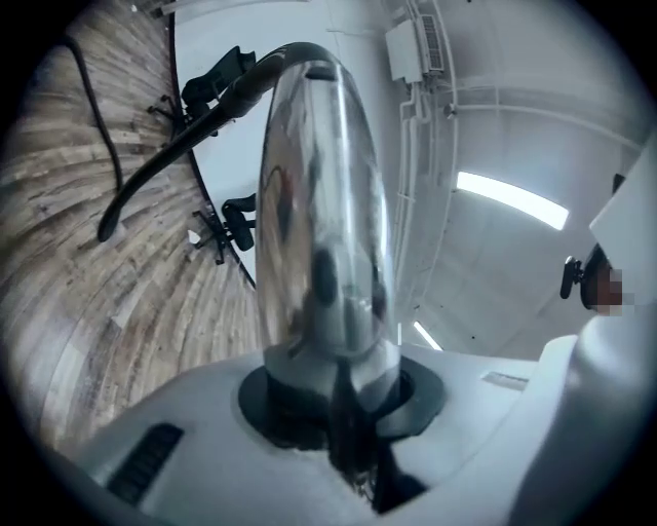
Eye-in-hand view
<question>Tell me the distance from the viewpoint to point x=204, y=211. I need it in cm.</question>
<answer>Roughly 147 centimeters.</answer>
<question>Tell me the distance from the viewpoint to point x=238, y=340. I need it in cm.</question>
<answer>Roughly 148 centimeters.</answer>
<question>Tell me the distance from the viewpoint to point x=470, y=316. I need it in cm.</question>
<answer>Roughly 243 centimeters.</answer>
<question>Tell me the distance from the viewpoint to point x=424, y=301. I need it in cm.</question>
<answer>Roughly 368 centimeters.</answer>
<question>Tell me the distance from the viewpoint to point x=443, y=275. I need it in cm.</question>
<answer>Roughly 293 centimeters.</answer>
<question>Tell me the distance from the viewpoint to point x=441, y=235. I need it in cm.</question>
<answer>Roughly 256 centimeters.</answer>
